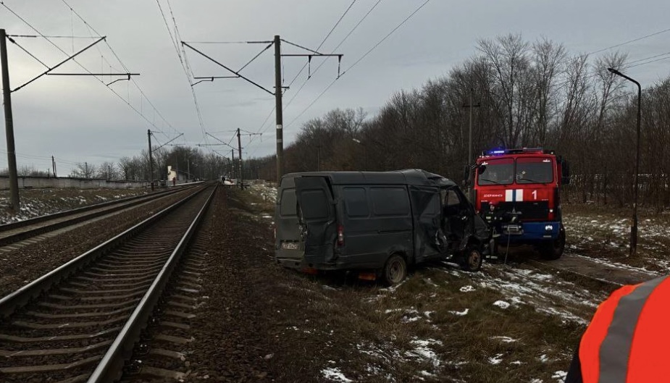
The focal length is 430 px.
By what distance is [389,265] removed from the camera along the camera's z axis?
870 centimetres

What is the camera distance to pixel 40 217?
2014 centimetres

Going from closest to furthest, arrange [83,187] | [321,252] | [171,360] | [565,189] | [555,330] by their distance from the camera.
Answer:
[171,360], [555,330], [321,252], [565,189], [83,187]

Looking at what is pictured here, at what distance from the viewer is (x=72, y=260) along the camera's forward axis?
31.3 ft

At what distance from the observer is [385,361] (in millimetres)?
5090

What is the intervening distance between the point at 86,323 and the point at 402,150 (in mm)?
46945

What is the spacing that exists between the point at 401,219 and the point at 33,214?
22.0 m

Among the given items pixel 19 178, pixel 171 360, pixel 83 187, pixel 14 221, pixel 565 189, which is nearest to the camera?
pixel 171 360

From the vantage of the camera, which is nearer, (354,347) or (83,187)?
(354,347)

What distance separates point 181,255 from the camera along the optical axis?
11016 millimetres

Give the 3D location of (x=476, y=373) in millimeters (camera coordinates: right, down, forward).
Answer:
(1607, 2069, 4906)

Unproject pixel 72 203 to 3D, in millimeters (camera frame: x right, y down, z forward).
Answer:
(-18076, 847, 29641)

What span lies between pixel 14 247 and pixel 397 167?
42.7 metres

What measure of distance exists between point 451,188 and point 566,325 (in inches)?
180

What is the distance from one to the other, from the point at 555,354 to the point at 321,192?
470 cm

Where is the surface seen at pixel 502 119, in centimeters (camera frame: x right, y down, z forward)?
(1806, -782, 4653)

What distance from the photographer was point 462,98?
49.0m

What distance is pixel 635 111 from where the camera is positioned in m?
29.2

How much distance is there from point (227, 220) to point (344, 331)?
50.9ft

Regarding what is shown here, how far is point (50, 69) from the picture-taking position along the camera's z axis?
669 inches

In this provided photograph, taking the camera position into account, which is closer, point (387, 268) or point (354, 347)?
point (354, 347)

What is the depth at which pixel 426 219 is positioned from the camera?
9422 millimetres

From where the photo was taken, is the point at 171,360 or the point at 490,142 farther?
the point at 490,142
